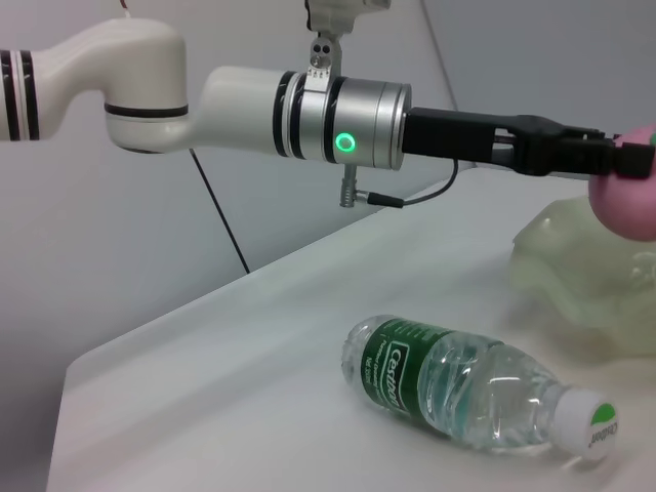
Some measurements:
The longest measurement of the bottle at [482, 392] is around 17.5 cm.
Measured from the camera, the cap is 29.0 cm away.
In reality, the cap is 3.0 cm wide.
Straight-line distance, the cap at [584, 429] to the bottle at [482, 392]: 5.6 cm.
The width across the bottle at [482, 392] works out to 5.9 cm.
